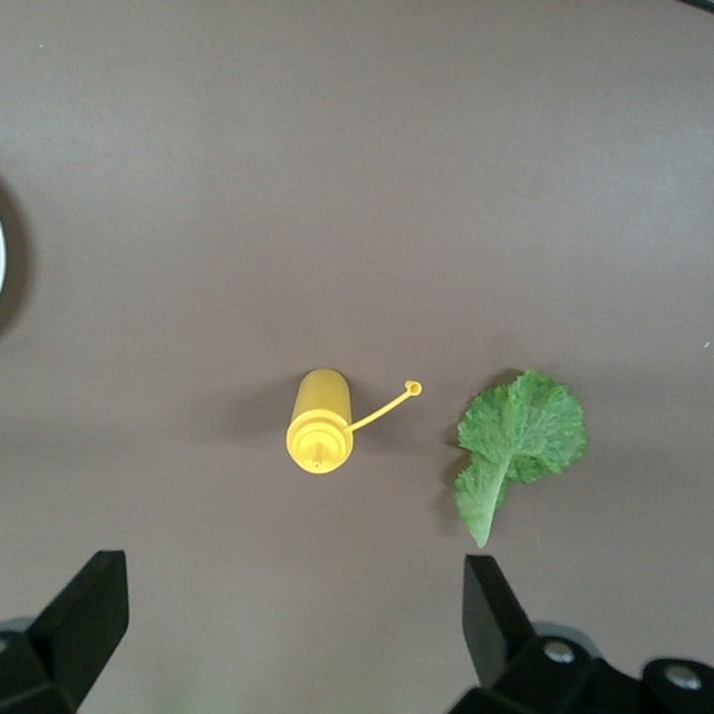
Suppose the picture is mirrored left-to-right. Is the yellow squeeze bottle at (319, 423) then to the right or left of the ruffled green lettuce leaf?
Answer:
right
Which direction, right or left, do you sweep the ruffled green lettuce leaf to get it farther from the gripper, as the camera sees it?
Answer:
right
